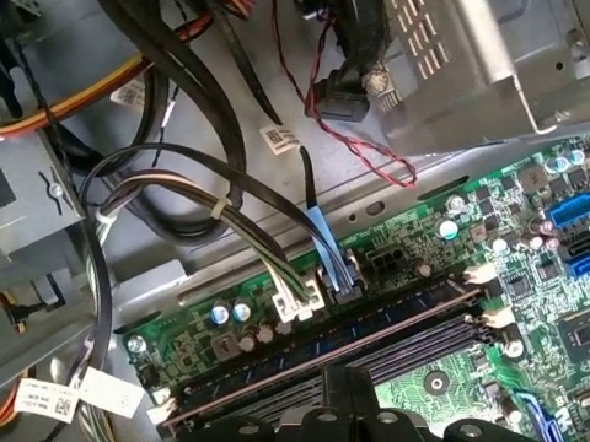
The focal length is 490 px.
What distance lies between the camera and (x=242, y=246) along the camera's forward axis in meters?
0.230

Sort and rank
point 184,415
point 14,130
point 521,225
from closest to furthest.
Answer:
point 14,130
point 184,415
point 521,225

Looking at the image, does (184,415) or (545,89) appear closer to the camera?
(184,415)

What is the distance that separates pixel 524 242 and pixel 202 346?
5.96 inches

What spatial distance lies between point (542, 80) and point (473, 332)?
120 mm

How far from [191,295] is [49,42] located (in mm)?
132

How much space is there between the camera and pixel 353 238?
216 mm

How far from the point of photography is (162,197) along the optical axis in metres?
0.229

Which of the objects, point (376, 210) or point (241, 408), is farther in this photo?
point (376, 210)

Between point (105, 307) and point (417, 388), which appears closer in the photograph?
point (105, 307)

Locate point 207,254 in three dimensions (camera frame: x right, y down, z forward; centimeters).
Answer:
(-4.1, 1.6, 23.1)

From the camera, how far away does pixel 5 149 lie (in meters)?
0.173

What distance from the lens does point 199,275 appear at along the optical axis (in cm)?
22.8

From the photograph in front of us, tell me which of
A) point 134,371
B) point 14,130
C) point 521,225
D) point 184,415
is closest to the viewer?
point 14,130

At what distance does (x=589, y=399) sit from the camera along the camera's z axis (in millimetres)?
215

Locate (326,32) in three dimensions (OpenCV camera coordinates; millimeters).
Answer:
(14, -82, 213)

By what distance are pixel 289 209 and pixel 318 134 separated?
5.8 cm

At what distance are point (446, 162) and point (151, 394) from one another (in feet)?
0.572

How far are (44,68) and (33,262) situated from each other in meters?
0.093

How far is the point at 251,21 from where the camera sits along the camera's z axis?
21.8 centimetres

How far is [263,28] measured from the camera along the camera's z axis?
21.8cm

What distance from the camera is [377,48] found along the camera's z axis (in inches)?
5.54

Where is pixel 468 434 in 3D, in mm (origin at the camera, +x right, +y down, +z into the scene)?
(37, 46, 102)
